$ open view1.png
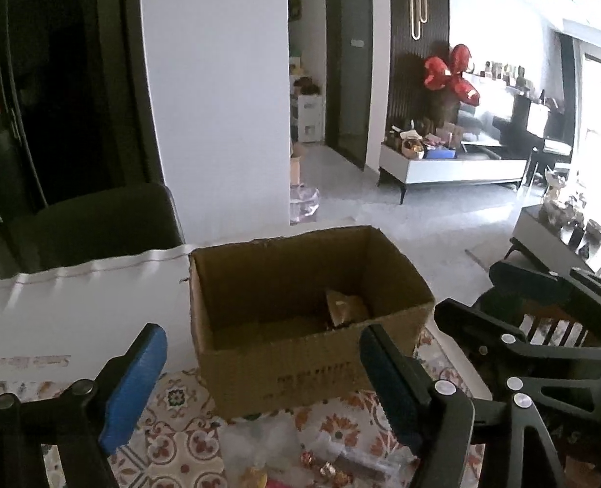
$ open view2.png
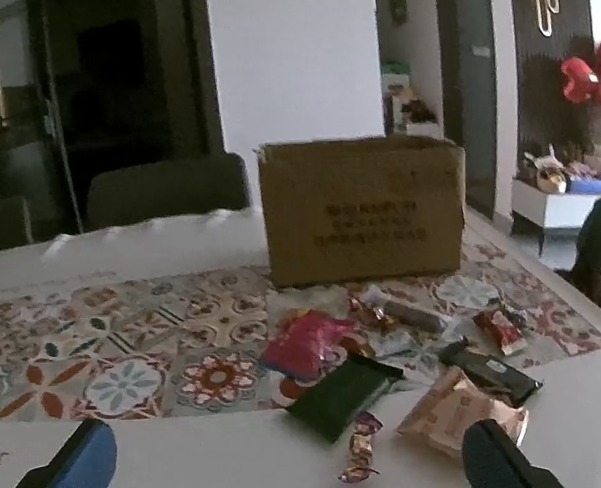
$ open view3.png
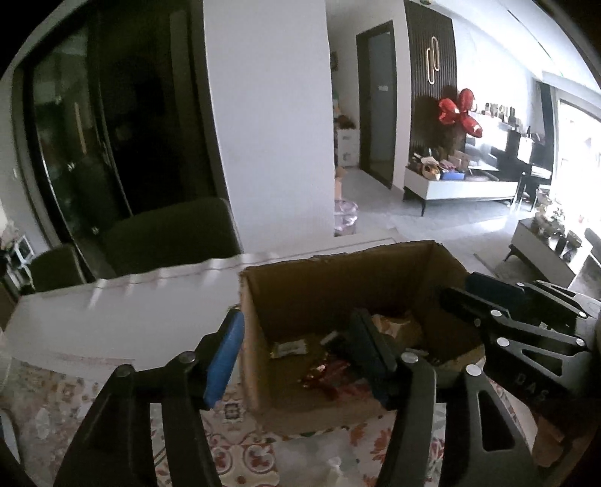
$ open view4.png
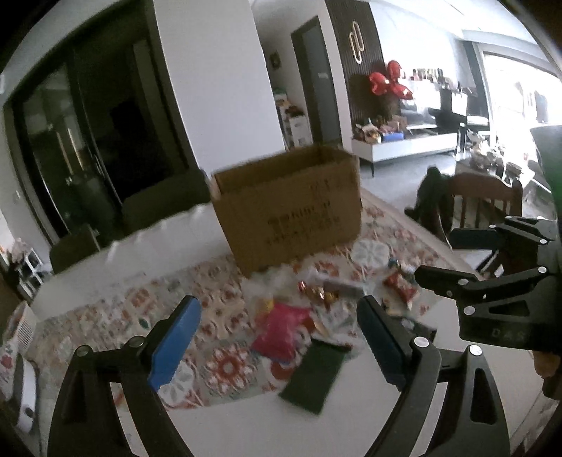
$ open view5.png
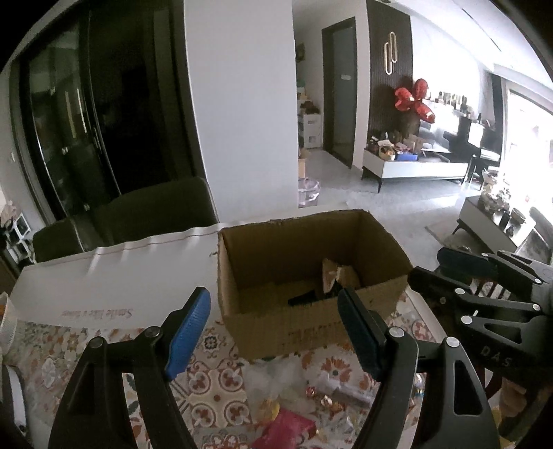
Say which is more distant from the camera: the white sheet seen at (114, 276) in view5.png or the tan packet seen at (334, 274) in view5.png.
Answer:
the white sheet
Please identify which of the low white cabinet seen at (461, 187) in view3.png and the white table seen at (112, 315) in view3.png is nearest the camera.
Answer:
the white table
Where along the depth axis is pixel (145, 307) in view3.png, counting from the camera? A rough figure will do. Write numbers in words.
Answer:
thirty-nine centimetres
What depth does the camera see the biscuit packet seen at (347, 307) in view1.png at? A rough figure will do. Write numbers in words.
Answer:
thirty-nine centimetres
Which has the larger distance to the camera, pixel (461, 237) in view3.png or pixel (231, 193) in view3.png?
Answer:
pixel (461, 237) in view3.png
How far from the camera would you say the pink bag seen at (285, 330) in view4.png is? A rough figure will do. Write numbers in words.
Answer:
twenty-five centimetres
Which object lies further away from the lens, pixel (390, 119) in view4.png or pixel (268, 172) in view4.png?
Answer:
pixel (390, 119) in view4.png
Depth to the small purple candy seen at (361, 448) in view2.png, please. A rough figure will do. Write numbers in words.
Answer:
twenty-five centimetres
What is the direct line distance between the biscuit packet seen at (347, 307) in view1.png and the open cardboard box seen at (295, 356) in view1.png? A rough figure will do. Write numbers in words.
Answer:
sixteen centimetres
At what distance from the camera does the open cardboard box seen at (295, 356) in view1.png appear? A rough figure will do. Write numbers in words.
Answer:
twenty-five centimetres
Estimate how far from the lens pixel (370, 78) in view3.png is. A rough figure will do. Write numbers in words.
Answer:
two hundred thirty-three centimetres
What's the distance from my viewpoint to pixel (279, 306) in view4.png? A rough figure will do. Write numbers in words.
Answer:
twenty-nine centimetres
